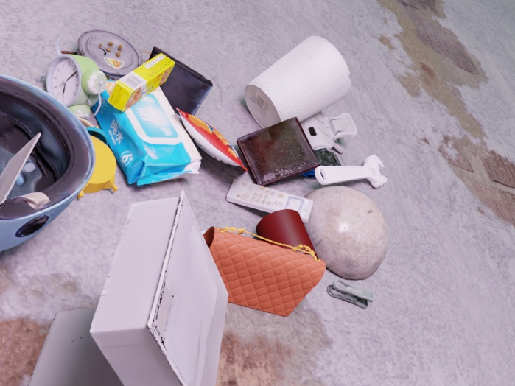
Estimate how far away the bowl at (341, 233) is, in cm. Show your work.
Edges: (346, 186), (346, 279)
Real span parallel to the image plane ≈ 15.7 cm
Span in the image = 279 - 186 = 93 px
Focal length ≈ 680 px
Depth = focal length * real span / span in the image = 680 * 15.7 / 93 = 114.8 cm
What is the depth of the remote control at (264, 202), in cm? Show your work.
Edges: (229, 187), (311, 209)
Real span parallel to the image plane ≈ 13.7 cm
Span in the image = sqrt((311 - 229)^2 + (209 - 187)^2) = 85 px
Depth = focal length * real span / span in the image = 680 * 13.7 / 85 = 109.6 cm
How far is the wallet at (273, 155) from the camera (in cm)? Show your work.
Edges: (246, 165), (309, 141)
Real span parallel to the image plane ≈ 11.6 cm
Span in the image = sqrt((309 - 246)^2 + (165 - 141)^2) = 67 px
Depth = focal length * real span / span in the image = 680 * 11.6 / 67 = 117.7 cm
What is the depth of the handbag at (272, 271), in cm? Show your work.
Edges: (203, 235), (325, 270)
Real span parallel to the image plane ≈ 17.7 cm
Span in the image = sqrt((325 - 203)^2 + (270 - 235)^2) = 127 px
Depth = focal length * real span / span in the image = 680 * 17.7 / 127 = 94.8 cm
